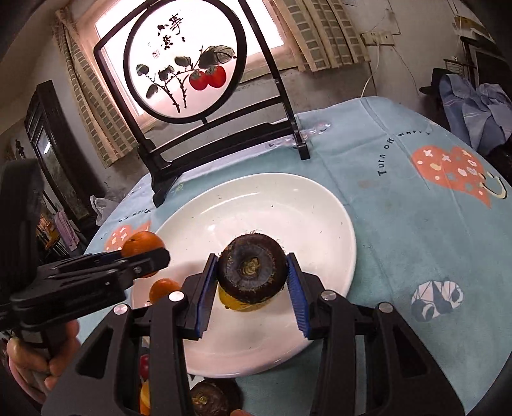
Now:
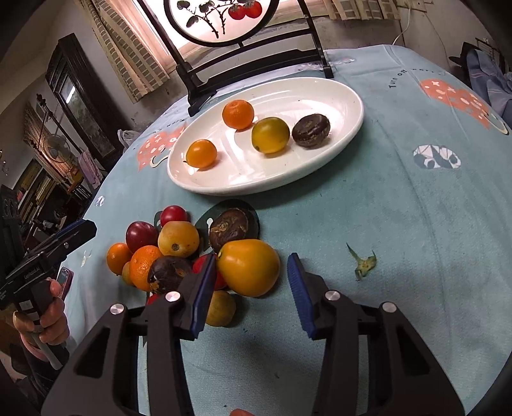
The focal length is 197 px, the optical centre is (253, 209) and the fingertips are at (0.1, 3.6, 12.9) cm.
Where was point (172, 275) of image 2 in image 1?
out of view
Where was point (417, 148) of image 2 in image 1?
[417, 290]
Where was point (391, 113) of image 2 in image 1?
[386, 228]
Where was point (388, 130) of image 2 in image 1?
[383, 261]
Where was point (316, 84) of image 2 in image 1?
[293, 183]
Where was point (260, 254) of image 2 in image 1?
out of view
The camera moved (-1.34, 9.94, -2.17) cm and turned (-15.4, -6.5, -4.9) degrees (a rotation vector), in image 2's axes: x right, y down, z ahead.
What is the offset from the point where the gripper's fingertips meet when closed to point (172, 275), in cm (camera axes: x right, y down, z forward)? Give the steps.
Match in image 1: out of view, so can't triangulate
Depth by eye ≈ 12.6 cm
Right of the camera ≈ -5.7 cm
Down from the camera ≈ 4.7 cm
Offset = (right, down, depth) − fingertips = (-5.7, 4.7, 12.6) − (0.1, 3.6, 12.9) = (-5.8, 1.1, -0.3) cm
Between the fingers? no
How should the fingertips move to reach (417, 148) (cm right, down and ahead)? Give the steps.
Match in image 1: (417, 290)
Lens distortion: too large to triangulate
Depth by eye ≈ 12.4 cm
Right of the camera ≈ 14.7 cm
Down from the camera ≈ -5.4 cm
Offset = (right, down, depth) − fingertips = (14.7, -5.4, 12.4) − (0.1, 3.6, 12.9) = (14.6, -9.0, -0.5) cm
Between the fingers? no
